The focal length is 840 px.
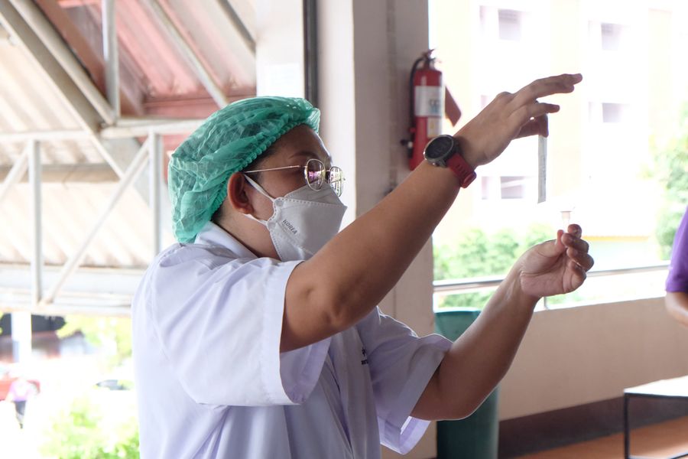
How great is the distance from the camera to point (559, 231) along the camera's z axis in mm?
1380

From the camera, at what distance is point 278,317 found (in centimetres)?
111

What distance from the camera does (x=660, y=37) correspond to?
52.7 ft

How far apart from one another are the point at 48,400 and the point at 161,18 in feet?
6.87

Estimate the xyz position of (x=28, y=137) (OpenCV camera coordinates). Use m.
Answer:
(-1.82, -0.53, 4.82)

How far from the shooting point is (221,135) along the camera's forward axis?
1370 mm

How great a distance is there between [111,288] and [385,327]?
12.5ft

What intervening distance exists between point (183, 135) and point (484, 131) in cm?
353

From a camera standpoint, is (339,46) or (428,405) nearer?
(428,405)

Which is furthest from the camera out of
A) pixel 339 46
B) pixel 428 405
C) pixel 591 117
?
pixel 591 117

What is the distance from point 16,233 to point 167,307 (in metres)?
4.90

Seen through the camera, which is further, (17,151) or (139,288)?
(17,151)

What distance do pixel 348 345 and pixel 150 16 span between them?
135 inches

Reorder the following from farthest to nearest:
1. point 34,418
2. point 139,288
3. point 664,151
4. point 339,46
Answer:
point 664,151, point 34,418, point 339,46, point 139,288

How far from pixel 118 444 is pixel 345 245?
139 inches

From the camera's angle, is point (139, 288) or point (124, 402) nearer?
point (139, 288)

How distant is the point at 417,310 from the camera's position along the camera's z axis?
12.4 feet

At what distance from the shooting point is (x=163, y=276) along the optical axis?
1233mm

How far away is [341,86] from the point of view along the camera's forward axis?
136 inches

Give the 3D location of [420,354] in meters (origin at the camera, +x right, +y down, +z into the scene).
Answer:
(0.14, 0.23, 1.54)

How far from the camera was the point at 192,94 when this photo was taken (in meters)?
4.55

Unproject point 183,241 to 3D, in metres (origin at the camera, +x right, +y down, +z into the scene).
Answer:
(-0.28, 0.02, 1.46)

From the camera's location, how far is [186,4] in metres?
4.27
